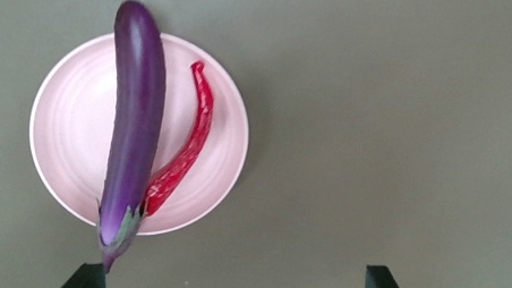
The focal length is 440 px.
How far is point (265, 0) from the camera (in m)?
0.429
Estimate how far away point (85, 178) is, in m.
0.432
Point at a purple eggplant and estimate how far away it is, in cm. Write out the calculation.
Location: (139, 49)
Opposite edges: (124, 251), (144, 6)
Apparent size = √((144 - 124)² + (251 - 6)²) = 246 px
Real size ≈ 22.5 cm
Distance = focal length · real size / apparent size = 440 · 22.5 / 246 = 40.2 cm
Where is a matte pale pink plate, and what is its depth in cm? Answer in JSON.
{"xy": [74, 108], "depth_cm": 41.8}
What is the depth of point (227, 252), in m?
0.480
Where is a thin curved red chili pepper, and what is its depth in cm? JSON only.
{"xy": [169, 176], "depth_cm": 42.6}
